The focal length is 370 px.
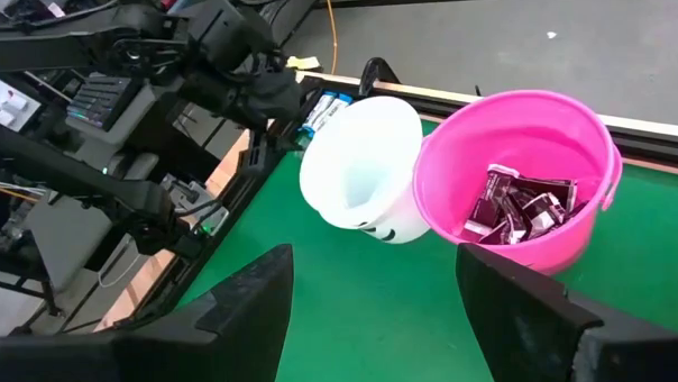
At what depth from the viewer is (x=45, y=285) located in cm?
285.6

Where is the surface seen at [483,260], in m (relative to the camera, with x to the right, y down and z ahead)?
(0.036, 0.017, 0.091)

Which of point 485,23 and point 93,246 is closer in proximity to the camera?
point 93,246

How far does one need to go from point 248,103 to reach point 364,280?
0.851 feet

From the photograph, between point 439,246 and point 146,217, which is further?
point 146,217

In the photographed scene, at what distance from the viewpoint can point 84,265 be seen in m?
0.810

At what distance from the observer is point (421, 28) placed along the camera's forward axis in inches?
82.69

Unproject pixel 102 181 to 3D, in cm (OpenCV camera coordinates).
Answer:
(-32.7, -1.3, 51.1)

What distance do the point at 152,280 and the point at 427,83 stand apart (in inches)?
61.57

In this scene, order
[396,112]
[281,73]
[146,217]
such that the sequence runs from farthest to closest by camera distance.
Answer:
[146,217]
[281,73]
[396,112]

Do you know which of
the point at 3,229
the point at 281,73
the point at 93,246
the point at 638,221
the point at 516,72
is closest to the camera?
the point at 638,221

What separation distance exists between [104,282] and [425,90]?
2.726m

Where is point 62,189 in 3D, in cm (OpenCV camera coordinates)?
(-36.6, -0.2, 48.8)

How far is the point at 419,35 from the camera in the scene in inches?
82.02

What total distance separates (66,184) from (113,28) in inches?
9.21

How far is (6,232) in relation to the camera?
2763 millimetres

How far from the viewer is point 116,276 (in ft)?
8.036

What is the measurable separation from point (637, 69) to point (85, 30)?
1609 mm

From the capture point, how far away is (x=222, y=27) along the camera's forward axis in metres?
0.388

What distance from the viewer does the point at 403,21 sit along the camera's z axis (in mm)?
2236

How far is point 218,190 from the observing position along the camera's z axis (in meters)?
0.731

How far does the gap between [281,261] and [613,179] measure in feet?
0.826

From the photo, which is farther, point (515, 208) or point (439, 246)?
point (439, 246)
